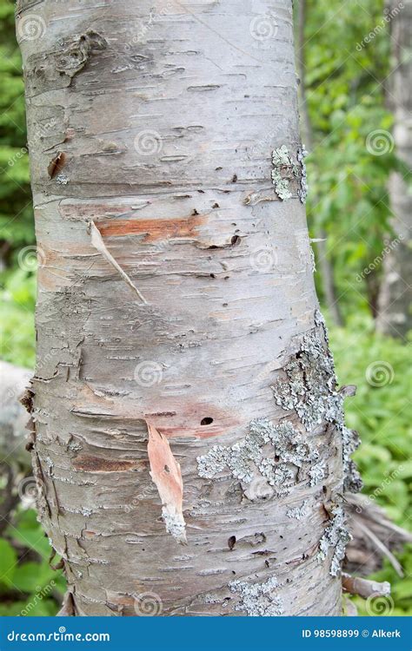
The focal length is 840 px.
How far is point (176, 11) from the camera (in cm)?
64.2
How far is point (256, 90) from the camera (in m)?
0.673
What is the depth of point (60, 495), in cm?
72.4
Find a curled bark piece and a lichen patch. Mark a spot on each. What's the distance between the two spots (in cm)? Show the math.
Curled bark piece: pixel (167, 483), depth: about 67.0 cm
Lichen patch: pixel (262, 457), depth: about 69.2 cm
Difference across the image: about 8.0 cm
Depth difference = 69.2 - 67.0 = 2.2 cm
Straight-line distance = sqrt(difference across the image^2 + depth difference^2) = sqrt(8.0^2 + 2.2^2) = 8.3 cm
